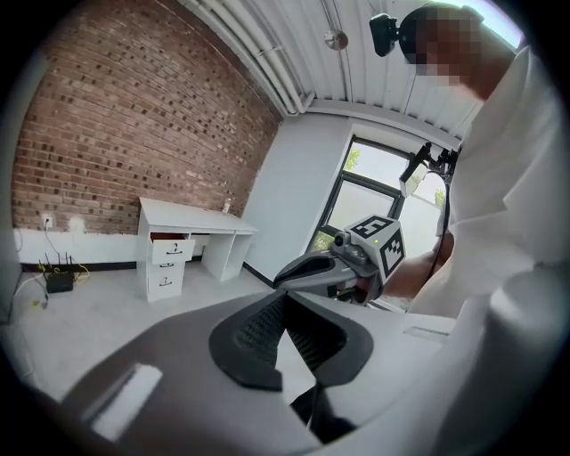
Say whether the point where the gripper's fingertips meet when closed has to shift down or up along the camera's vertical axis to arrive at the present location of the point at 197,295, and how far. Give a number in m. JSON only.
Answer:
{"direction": "down", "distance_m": 0.645}

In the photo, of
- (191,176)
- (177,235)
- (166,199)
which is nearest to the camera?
(177,235)

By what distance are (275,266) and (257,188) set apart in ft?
4.111

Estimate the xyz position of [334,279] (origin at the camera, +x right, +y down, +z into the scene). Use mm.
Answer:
(63, 65, 154)

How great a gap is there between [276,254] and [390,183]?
6.444ft

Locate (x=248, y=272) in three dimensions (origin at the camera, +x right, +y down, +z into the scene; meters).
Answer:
(-0.551, 0.721, 1.988)

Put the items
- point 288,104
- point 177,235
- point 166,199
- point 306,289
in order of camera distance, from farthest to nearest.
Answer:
point 288,104 > point 166,199 > point 177,235 > point 306,289

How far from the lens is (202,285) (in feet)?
4.272

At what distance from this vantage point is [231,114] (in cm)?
124.1

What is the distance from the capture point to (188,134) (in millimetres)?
998

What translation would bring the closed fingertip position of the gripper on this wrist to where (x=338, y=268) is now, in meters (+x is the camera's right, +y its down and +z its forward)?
(0.066, 0.003, 0.058)

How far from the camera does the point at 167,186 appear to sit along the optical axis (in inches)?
41.62

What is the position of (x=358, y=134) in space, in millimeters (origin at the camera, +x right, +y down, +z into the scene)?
(1162, -1428, 1685)

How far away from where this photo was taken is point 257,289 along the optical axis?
1690 millimetres

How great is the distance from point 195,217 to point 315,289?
127.2 cm

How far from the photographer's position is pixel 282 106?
1.599m

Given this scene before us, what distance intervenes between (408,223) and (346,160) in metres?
1.266

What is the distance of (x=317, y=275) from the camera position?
16.2cm

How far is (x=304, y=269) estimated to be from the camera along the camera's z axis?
0.195m

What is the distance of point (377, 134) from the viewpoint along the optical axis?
4.875 ft

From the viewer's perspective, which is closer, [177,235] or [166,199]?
[177,235]

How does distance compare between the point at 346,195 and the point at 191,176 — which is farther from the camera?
the point at 346,195

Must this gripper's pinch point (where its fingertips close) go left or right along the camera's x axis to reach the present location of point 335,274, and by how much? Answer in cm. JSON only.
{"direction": "right", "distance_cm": 5.8}

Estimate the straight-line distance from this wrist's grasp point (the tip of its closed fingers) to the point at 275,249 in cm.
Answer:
181.9

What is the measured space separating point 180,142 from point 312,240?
6.536ft

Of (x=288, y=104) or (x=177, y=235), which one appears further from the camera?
(x=288, y=104)

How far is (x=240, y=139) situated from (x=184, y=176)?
86.0cm
